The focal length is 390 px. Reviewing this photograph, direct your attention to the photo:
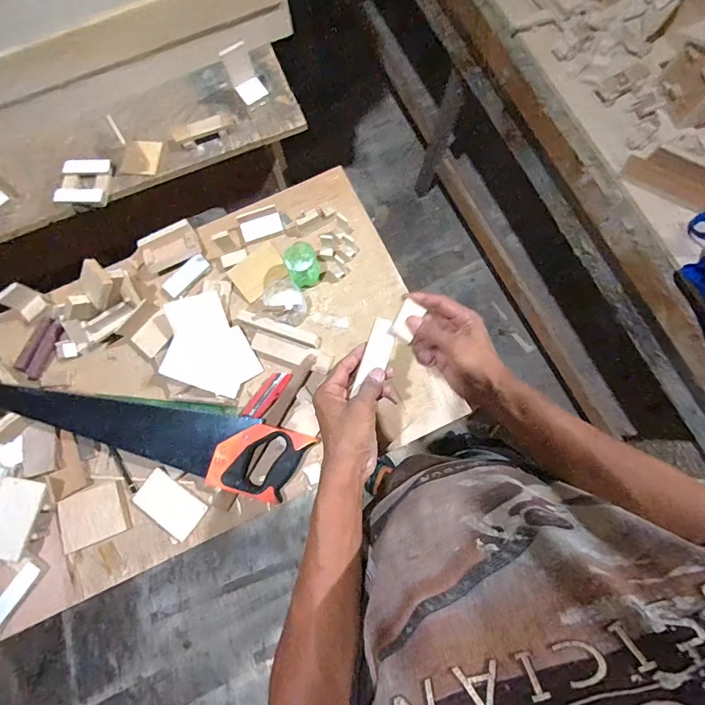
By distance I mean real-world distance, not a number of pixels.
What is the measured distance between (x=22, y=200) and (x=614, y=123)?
1.17m

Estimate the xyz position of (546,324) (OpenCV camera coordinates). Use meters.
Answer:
(0.612, -0.089, 1.243)

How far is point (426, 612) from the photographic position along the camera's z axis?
0.25 metres

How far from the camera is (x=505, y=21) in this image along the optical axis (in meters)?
0.84

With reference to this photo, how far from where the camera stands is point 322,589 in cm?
35.9

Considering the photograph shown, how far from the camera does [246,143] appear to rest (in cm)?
76.0

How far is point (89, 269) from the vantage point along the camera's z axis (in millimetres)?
598

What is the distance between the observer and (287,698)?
1.041 feet

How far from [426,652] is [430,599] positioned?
0.137 feet

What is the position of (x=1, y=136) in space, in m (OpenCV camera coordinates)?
(-0.639, -0.394, 0.716)

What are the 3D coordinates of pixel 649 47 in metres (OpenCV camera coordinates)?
(0.595, -0.610, 0.787)

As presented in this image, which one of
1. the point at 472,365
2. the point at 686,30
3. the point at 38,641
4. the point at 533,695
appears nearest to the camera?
the point at 533,695

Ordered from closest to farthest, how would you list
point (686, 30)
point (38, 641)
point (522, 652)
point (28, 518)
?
point (522, 652) → point (28, 518) → point (686, 30) → point (38, 641)

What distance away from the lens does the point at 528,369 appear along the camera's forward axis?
4.602 ft

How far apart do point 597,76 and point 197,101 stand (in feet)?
2.64

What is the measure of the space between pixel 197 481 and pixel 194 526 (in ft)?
0.22

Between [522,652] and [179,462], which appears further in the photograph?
[179,462]

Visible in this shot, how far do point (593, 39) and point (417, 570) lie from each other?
3.405 feet

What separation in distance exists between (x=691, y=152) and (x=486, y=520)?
2.740 feet

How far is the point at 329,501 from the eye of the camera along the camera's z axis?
37.9 centimetres

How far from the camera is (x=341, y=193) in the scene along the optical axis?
742 mm

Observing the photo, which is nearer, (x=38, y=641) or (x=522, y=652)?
(x=522, y=652)
